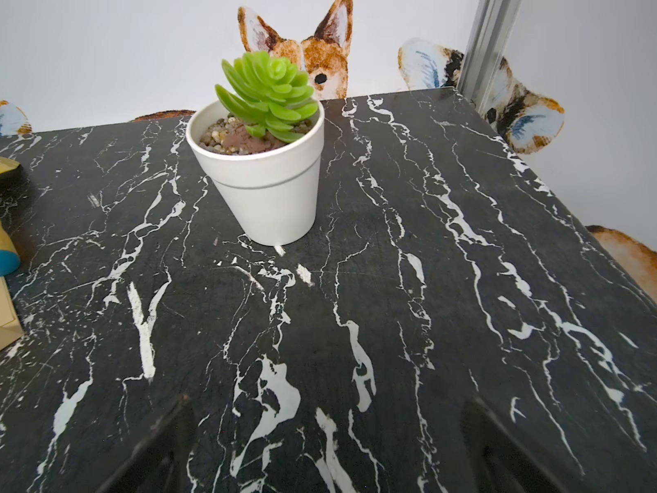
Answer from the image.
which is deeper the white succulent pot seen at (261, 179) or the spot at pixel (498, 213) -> the spot at pixel (498, 213)
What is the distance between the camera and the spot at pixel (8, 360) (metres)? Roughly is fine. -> 0.18 metres
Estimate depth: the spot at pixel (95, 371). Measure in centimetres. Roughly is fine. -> 17 centimetres
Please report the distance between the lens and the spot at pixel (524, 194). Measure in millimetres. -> 258 millimetres
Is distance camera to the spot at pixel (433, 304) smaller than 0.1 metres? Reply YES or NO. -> NO
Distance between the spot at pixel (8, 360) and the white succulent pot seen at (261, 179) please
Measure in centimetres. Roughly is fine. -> 20 centimetres
